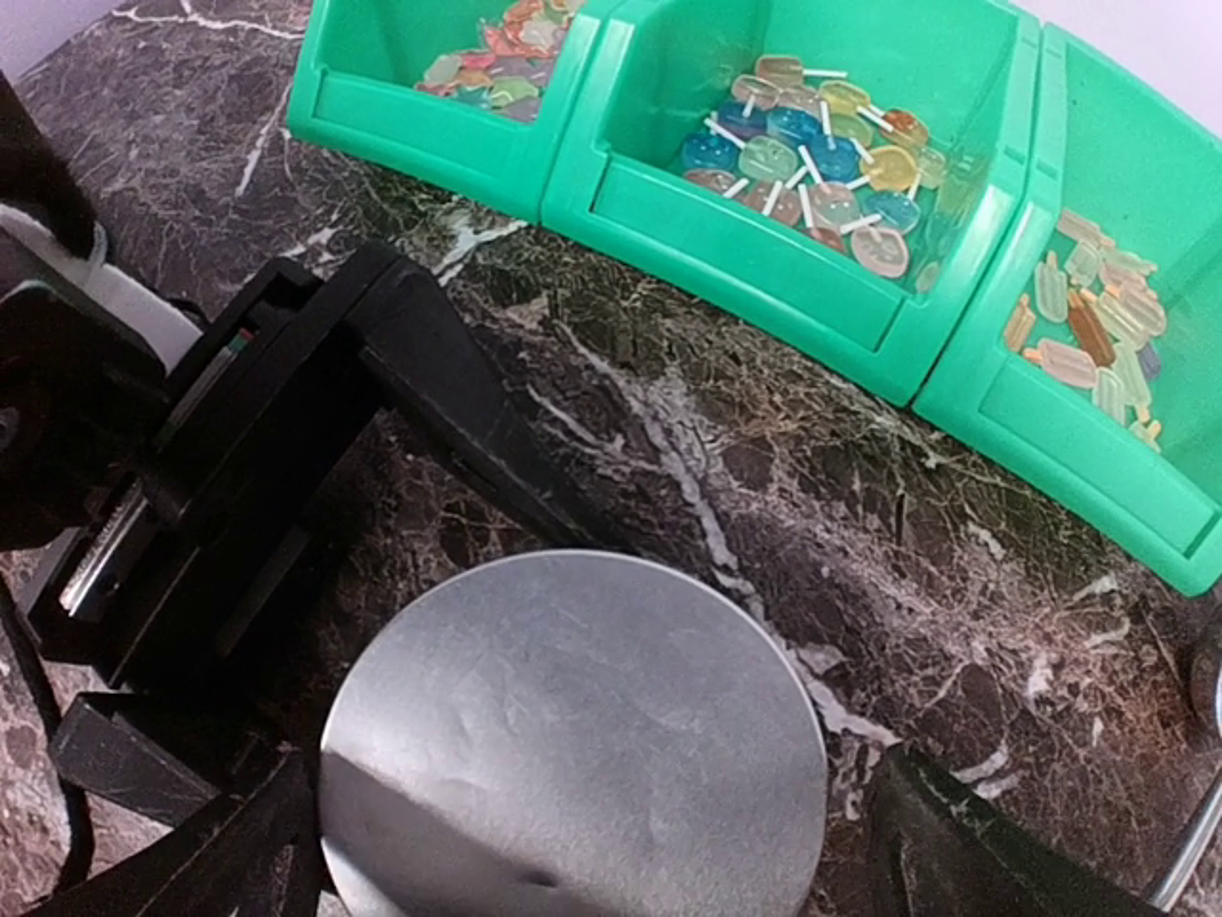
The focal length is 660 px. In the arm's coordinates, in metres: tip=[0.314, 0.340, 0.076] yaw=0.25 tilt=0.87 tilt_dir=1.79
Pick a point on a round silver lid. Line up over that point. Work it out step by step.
Round silver lid: pixel (569, 736)
Spot straight below the gripper: (595, 792)
Gap right in the picture ≈ -0.004 m
Gap up in the picture ≈ 0.009 m
Picture right, in the arm's axes = (cos(yaw), sin(yaw)) = (cos(0.25), sin(0.25)) = (0.969, 0.247)
Picture up, in the arm's axes = (-sin(yaw), cos(yaw)) = (-0.247, 0.969)
Move = gap right * picture right + gap up * picture up = -0.004 * (0.969, 0.247) + 0.009 * (-0.247, 0.969) = (-0.006, 0.008) m
Goal = tip + move = (0.314, 0.340) + (-0.006, 0.008) = (0.308, 0.348) m
Distance to move = sqrt((-0.006)^2 + 0.008^2) = 0.010 m
Lined up before moving (within 0.02 m)? 0.010 < 0.02, so yes
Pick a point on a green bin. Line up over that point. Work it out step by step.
Green bin: pixel (957, 62)
Spot straight below the gripper: (595, 792)
Gap right in the picture ≈ 0.155 m
Gap up in the picture ≈ 0.247 m
Picture right, in the arm's axes = (cos(yaw), sin(yaw)) = (cos(0.25), sin(0.25)) = (0.969, 0.247)
Picture up, in the arm's axes = (-sin(yaw), cos(yaw)) = (-0.247, 0.969)
Move = gap right * picture right + gap up * picture up = 0.155 * (0.969, 0.247) + 0.247 * (-0.247, 0.969) = (0.089, 0.278) m
Goal = tip + move = (0.314, 0.340) + (0.089, 0.278) = (0.403, 0.618) m
Distance to move = sqrt(0.089^2 + 0.278^2) = 0.292 m
Lined up before moving (within 0.02 m)? 0.292 >= 0.02, so no
